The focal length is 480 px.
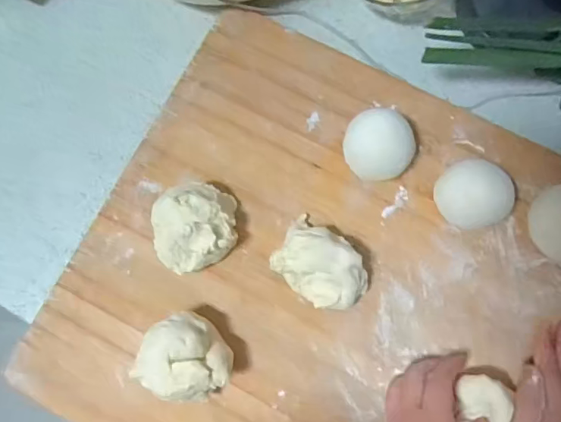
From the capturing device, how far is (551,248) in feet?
1.343

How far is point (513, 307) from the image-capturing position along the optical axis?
41.4 cm

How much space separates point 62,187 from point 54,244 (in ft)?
0.183

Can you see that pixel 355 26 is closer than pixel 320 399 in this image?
No

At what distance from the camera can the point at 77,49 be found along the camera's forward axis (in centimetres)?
49.9

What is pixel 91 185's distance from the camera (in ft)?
1.541

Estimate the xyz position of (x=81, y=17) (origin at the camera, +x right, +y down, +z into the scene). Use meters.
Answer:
(-0.209, -0.204, 0.504)

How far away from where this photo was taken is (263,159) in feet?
1.468

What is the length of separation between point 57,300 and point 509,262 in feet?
1.317

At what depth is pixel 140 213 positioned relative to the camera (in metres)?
0.441

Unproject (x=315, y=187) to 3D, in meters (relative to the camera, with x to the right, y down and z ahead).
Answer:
(0.032, -0.021, 0.440)

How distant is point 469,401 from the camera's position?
0.379 meters

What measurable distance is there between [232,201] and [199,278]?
0.075m

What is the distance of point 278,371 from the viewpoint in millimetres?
410

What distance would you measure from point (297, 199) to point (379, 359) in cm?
15.6

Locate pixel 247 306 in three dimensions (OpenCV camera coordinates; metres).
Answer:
(-0.029, 0.084, 0.421)

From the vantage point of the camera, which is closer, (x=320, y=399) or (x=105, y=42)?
(x=320, y=399)

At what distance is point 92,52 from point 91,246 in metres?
0.207

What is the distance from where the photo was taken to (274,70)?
0.459 meters

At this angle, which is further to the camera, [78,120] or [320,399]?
[78,120]
